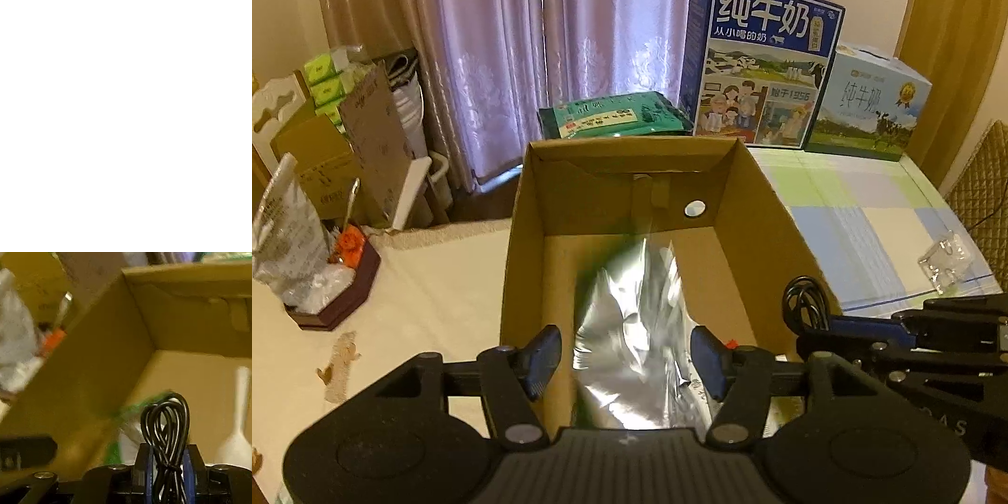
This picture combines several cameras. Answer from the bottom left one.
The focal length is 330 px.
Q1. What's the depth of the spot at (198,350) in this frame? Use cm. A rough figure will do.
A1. It's 42 cm away.

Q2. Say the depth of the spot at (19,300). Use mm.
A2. Close to 1029 mm.

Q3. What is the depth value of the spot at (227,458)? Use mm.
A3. I'd estimate 295 mm.

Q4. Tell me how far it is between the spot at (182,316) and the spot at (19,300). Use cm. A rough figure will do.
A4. I'd say 78 cm.

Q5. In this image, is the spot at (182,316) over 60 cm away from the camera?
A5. Nope.

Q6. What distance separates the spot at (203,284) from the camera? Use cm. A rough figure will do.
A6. Somewhere near 34 cm.

